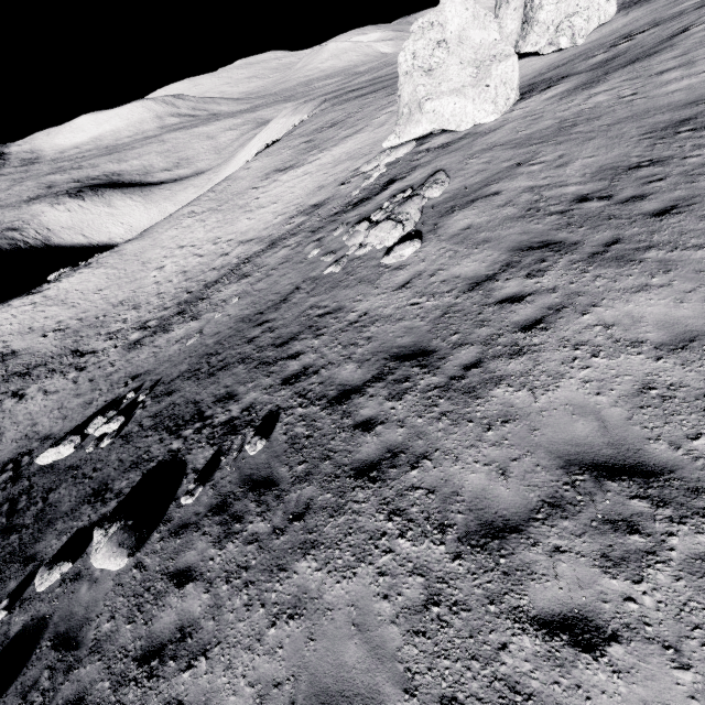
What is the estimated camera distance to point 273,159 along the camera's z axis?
41.0 metres

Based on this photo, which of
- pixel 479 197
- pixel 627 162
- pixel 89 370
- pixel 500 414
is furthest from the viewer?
pixel 89 370

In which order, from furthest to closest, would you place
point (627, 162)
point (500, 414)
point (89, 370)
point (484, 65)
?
point (89, 370)
point (484, 65)
point (627, 162)
point (500, 414)

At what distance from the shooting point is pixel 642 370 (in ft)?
17.1

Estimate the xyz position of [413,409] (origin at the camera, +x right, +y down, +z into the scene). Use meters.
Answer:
(1.15, 1.07, 6.64)

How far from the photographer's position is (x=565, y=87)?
16.8 metres

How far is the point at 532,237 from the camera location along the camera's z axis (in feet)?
29.2

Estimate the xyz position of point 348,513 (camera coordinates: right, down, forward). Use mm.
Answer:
(-61, 2547, 5562)

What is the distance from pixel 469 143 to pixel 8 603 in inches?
877

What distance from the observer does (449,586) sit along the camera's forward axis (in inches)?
167

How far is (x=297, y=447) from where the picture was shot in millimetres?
7371

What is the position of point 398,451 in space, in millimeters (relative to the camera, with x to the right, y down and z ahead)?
(787, 1698, 6070)

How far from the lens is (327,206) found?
22234 millimetres

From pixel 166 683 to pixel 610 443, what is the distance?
269 inches

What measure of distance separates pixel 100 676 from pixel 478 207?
1384 centimetres

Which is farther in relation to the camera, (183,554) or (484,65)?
(484,65)

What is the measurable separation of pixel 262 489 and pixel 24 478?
42.3ft

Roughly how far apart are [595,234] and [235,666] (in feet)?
33.9

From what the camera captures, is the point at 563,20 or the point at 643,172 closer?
the point at 643,172

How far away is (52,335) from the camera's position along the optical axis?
30.7 m

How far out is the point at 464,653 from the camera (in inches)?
148

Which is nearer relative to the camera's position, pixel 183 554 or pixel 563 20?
pixel 183 554

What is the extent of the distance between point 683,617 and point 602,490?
129 cm
